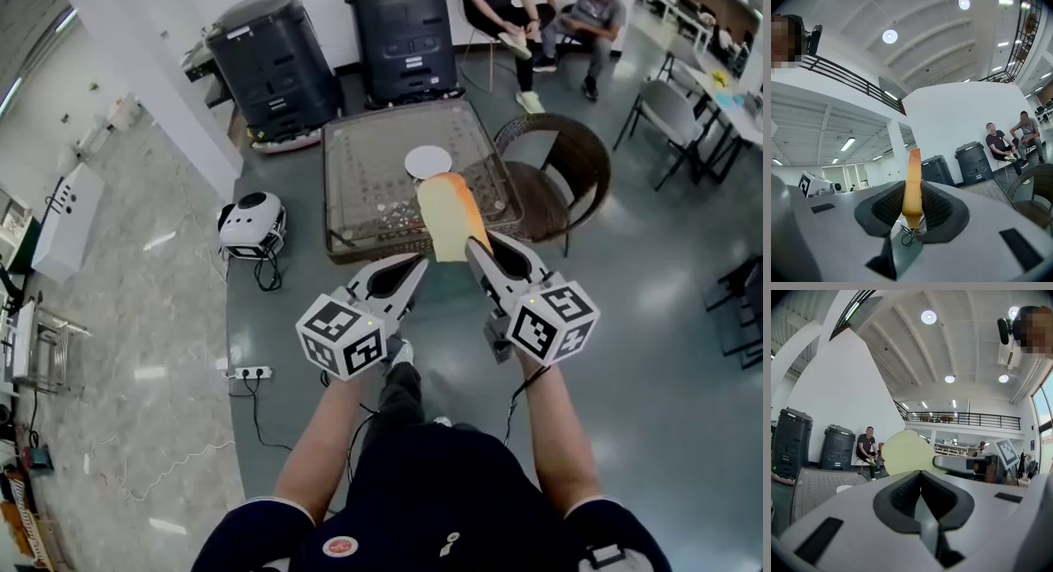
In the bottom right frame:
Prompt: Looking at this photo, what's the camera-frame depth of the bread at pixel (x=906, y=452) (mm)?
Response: ~175 mm

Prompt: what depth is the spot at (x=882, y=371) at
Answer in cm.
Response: ~592.9 cm

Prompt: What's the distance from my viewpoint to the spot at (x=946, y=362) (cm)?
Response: ~432.4 cm

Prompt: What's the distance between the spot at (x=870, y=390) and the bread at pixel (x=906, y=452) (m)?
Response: ~2.864 m

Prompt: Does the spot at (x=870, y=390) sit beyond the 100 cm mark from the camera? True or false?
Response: True

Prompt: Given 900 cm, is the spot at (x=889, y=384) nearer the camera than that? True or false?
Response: True

